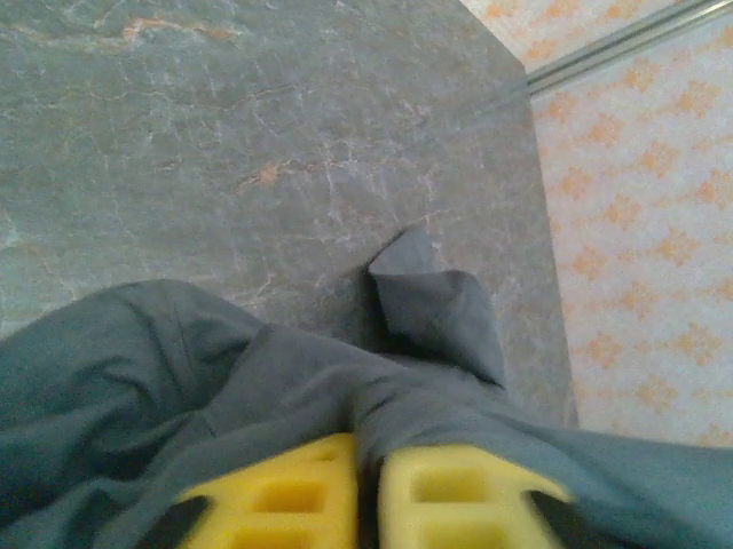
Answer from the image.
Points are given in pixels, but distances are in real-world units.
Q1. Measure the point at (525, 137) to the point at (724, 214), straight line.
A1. 29.7 centimeters

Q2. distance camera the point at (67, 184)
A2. 22.0 centimeters

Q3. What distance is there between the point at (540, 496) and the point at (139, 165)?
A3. 25.5 centimeters

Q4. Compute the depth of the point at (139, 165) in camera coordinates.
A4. 24.8 centimeters

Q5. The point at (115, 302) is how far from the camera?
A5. 22.4 centimeters

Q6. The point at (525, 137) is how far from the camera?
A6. 71.8 centimeters

